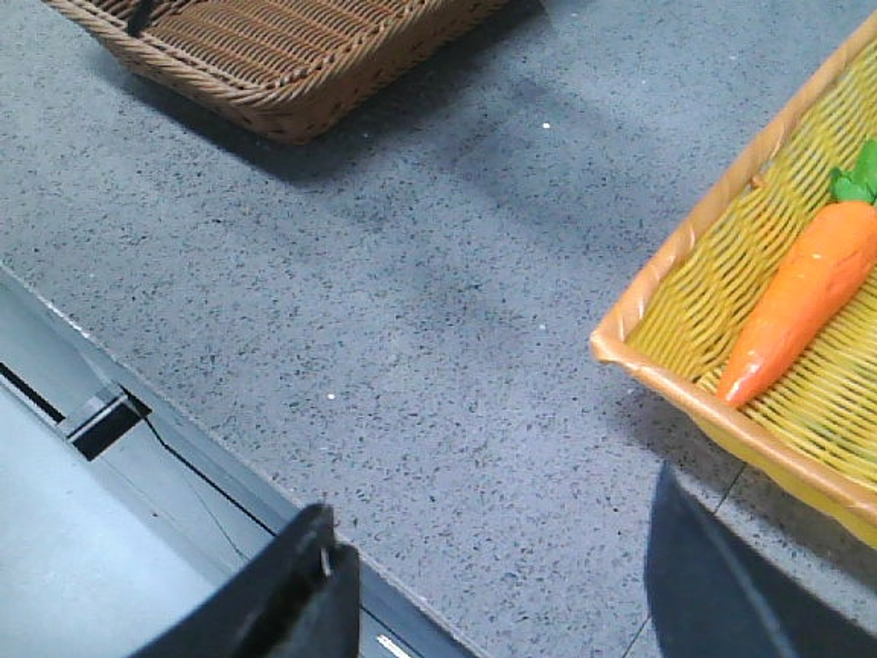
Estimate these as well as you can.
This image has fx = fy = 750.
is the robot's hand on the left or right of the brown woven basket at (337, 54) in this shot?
Right
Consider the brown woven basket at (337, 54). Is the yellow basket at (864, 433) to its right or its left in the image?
Right
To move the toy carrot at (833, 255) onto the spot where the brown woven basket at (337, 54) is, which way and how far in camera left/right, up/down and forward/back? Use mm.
251 mm left / 123 mm up / 68 mm forward
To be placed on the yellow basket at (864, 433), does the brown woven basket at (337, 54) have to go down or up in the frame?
Down
